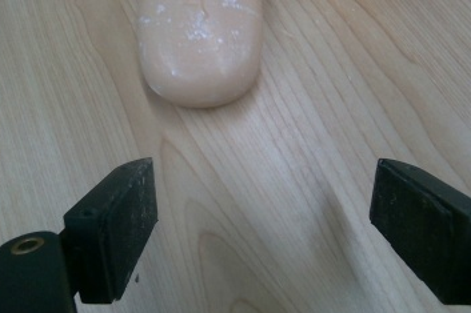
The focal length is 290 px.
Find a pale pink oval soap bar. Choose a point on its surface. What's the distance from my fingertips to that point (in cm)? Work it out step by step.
Where the fingertips would meet: at (263, 176), depth: about 11.2 cm
Pale pink oval soap bar: at (200, 36), depth: about 11.9 cm
Ahead = object depth - fingertip depth = 11.9 - 11.2 = 0.7 cm
Right of the fingertips: about -2.5 cm
Down from the fingertips: about -5.7 cm
Distance = sqrt(ahead^2 + right^2 + down^2) = sqrt(0.7^2 + (-2.5)^2 + (-5.7)^2) = 6.3 cm
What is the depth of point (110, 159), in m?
0.133
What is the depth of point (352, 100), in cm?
13.9
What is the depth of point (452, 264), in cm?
6.4
